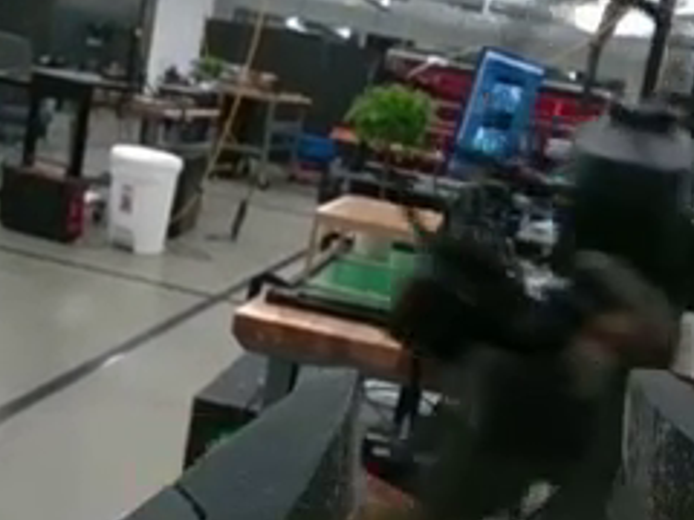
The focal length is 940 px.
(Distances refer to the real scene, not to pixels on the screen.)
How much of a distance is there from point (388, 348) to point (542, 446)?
4.217ft

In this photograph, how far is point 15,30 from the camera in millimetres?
5879

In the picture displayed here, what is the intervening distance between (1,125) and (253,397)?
4.303 metres

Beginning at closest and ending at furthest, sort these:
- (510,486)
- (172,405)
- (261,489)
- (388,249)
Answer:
(261,489) < (510,486) < (388,249) < (172,405)

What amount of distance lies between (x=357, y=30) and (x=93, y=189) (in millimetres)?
1777

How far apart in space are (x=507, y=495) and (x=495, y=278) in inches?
3.72

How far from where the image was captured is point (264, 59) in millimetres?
5643

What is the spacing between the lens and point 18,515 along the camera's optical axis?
2.515 metres

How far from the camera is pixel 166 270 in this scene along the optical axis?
17.022ft

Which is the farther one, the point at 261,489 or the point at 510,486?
the point at 510,486

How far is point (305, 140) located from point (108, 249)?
131.3 centimetres

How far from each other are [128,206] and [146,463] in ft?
8.748

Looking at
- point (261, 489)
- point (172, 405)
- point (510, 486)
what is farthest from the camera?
point (172, 405)

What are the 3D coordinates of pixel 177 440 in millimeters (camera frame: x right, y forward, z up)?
(-548, 3132, -593)

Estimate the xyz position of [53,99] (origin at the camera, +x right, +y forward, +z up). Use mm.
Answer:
(-1732, 5702, 957)

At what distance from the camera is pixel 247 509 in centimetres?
7.1

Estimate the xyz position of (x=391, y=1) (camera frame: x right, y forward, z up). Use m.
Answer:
(0.268, 5.387, 1.496)

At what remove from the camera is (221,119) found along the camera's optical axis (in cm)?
574.6

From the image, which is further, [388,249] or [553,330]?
[388,249]

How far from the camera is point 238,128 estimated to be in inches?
225.94

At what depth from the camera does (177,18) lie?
5696mm

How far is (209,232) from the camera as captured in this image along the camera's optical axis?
6052 millimetres
